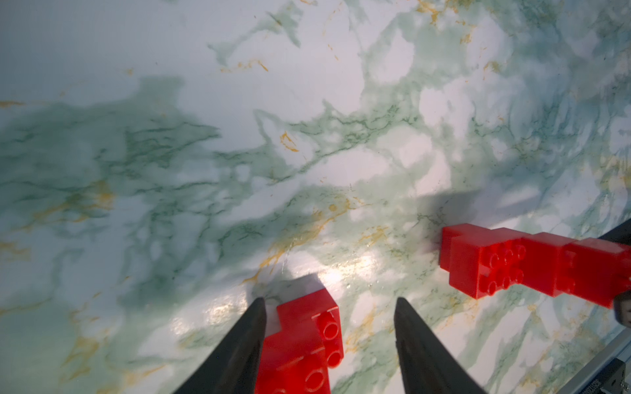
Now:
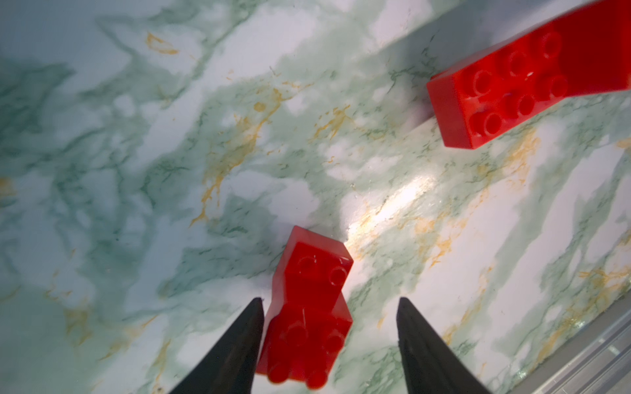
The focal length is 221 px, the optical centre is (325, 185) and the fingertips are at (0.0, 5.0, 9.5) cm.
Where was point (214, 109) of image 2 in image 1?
[302, 198]
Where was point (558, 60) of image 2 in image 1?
[524, 260]
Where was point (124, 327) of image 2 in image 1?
[126, 371]
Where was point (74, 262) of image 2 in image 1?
[121, 288]
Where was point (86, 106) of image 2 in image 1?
[214, 162]
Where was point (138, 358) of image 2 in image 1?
out of view
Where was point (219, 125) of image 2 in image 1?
[300, 211]
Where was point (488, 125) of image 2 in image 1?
[489, 288]
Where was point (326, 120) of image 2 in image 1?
[370, 232]
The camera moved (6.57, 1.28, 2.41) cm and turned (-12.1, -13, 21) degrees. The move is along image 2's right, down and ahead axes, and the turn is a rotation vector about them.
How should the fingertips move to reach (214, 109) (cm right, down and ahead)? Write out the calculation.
Match in image 1: (302, 198)
Lens distortion: small
Corrected for the turn = (302, 198) rotated by (12.1, 13, -21) degrees = (349, 150)
Parallax in x = 349 − 214 = 135 px
Pixels from centre = 349 − 325 = 24 px
Depth = (focal length × move right − pixels from centre × move ahead) / parallax = (221 × 6.57 − 24 × 2.41) / 135 = (1451.97 − 57.84) / 135 = 1394.13 / 135 = 10.3 cm
Right of the camera ≈ -5.2 cm
Down from the camera ≈ -3.3 cm
From the fingertips = (right, down, depth) − fingertips = (-5.2, -3.3, 10.3) − (0.0, 5.0, 9.5) = (-5.2, -8.3, 0.8) cm
Between the fingers? no
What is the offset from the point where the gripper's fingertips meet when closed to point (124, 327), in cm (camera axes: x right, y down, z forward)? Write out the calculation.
Match in image 1: (126, 371)
Lens distortion: small
Corrected for the turn = (126, 371) rotated by (12.1, 13, -21) degrees = (271, 322)
Parallax in x = 271 − 124 = 147 px
Pixels from centre = 271 − 325 = -54 px
Depth = (focal length × move right − pixels from centre × move ahead) / parallax = (221 × 6.57 − (-54) × 2.41) / 147 = (1451.97 − (-130.14)) / 147 = 1582.11 / 147 = 10.8 cm
Right of the camera ≈ -9.9 cm
Down from the camera ≈ 6.6 cm
From the fingertips = (right, down, depth) − fingertips = (-9.9, 6.6, 10.8) − (0.0, 5.0, 9.5) = (-9.9, 1.6, 1.3) cm
Between the fingers? no
